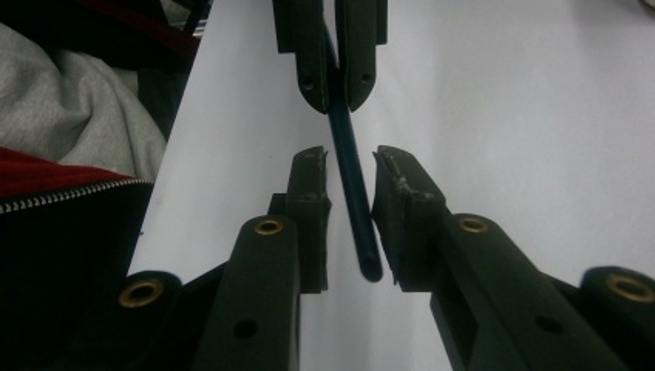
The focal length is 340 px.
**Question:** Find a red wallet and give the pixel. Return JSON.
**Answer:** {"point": null}

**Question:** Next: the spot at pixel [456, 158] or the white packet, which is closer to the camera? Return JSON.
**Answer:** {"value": null}

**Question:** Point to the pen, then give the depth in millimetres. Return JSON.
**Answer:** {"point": [351, 192], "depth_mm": 80}

